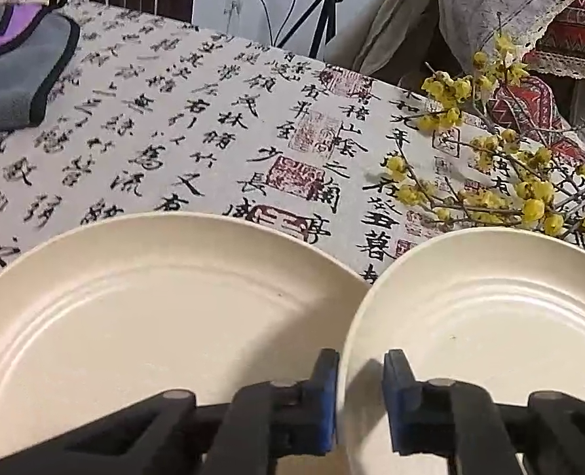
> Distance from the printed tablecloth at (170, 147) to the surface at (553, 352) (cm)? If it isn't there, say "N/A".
About 24.7 cm
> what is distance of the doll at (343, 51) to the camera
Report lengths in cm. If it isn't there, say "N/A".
N/A
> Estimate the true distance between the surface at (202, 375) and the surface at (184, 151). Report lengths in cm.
About 15.4 cm
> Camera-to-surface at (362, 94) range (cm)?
About 39.9 cm
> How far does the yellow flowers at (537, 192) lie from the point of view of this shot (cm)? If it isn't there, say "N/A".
About 22.8 cm
